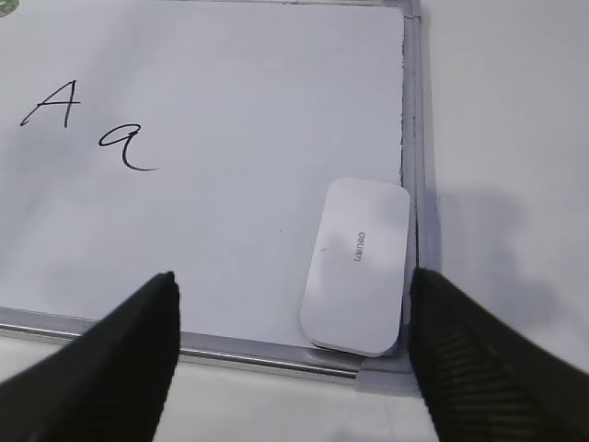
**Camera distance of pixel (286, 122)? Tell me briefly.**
The depth of pixel (286, 122) is 42.9 centimeters.

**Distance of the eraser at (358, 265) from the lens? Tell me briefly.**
The eraser at (358, 265) sits 30.5 centimeters from the camera.

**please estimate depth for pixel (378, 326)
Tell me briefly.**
The scene depth at pixel (378, 326) is 28.3 centimeters.

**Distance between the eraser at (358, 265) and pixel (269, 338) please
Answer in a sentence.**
The Euclidean distance from the eraser at (358, 265) to pixel (269, 338) measures 7.8 centimeters.

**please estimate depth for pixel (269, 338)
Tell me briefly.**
The photo places pixel (269, 338) at a depth of 30.8 centimeters.

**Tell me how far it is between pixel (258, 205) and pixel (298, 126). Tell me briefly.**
The distance of pixel (258, 205) from pixel (298, 126) is about 9.7 centimeters.

